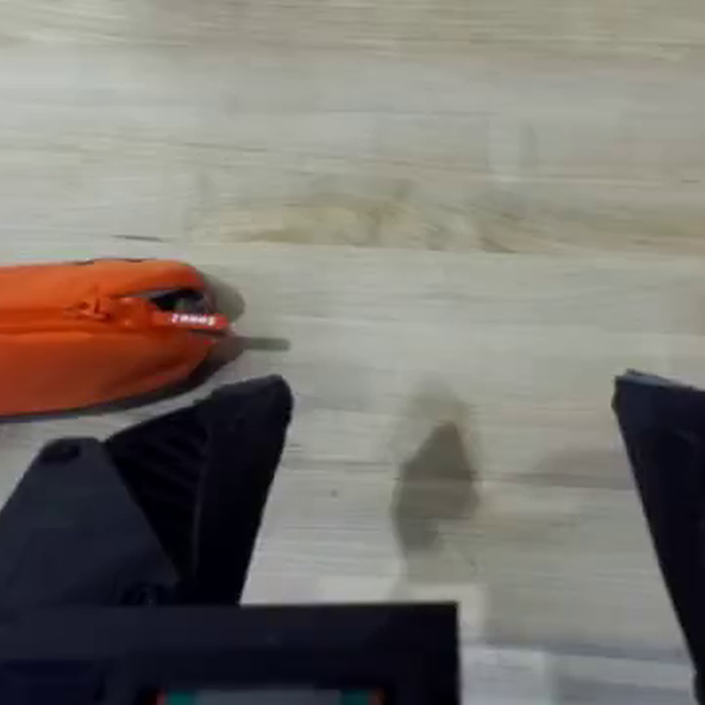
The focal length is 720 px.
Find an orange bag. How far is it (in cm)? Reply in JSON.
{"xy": [36, 339], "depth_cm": 34.8}
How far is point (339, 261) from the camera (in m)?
0.439
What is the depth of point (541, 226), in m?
0.436
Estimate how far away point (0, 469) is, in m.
0.424
